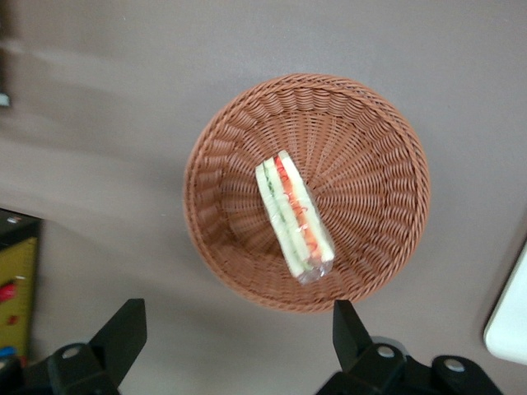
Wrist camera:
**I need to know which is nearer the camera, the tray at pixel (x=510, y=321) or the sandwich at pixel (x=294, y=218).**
the sandwich

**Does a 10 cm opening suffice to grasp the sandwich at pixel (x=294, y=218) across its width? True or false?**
true

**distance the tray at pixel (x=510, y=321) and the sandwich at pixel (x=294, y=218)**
37.8 cm

